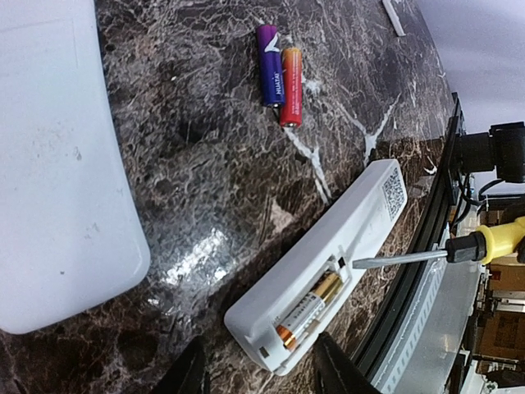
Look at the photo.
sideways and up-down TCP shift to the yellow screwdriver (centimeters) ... right 10 and up 3
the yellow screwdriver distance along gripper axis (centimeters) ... 2
